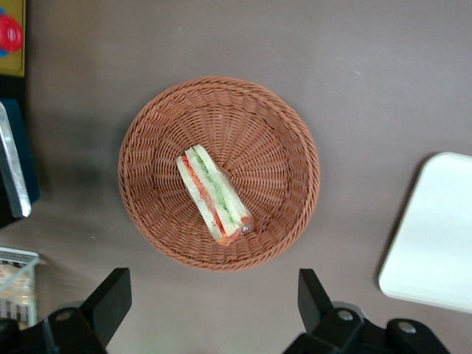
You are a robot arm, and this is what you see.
Input: Which is narrower in reality: the basket at (254, 136) or the sandwich?
Output: sandwich
Input: What should the robot do to move the sandwich at (226, 217) to where the basket at (254, 136) is? Give the distances along the camera's left/right, up/down and forward/back. (in cm) Positive means right and down and forward.
Output: 4.0, -11.3, 6.8
